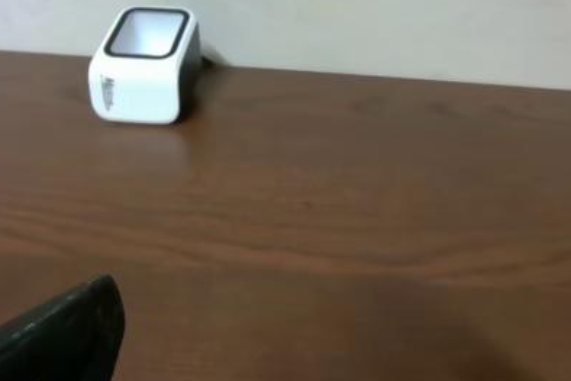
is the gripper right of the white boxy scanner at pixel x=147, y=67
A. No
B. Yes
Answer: B. Yes
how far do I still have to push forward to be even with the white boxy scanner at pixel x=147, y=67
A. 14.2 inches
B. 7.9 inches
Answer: A. 14.2 inches
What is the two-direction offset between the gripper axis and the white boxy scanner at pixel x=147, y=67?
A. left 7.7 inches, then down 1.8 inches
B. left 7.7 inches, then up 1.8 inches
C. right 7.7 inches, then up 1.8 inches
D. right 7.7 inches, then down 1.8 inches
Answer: A. left 7.7 inches, then down 1.8 inches
